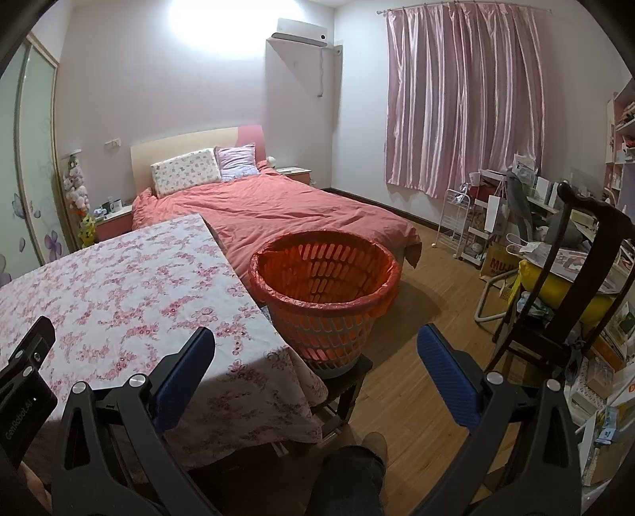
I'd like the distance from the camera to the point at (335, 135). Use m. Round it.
3.1m

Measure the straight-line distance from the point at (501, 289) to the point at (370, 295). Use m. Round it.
1.7m

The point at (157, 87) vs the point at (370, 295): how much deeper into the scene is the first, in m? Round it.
1.2m

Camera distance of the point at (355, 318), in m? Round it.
0.4m

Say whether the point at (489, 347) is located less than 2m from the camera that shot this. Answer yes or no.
Yes

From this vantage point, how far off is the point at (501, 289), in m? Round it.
1.5m

